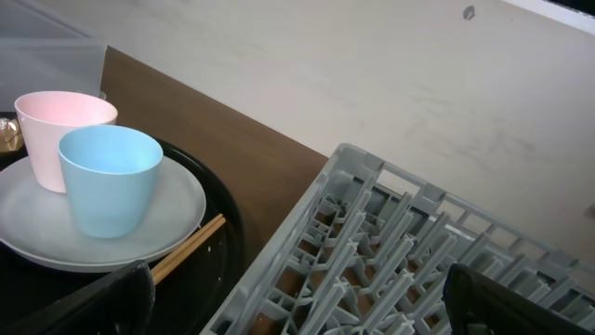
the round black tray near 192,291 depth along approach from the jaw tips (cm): 12.7
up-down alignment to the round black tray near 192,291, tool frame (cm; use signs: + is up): -14.4
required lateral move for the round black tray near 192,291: left
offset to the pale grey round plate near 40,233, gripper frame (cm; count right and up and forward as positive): (-22.4, -9.1, 14.0)
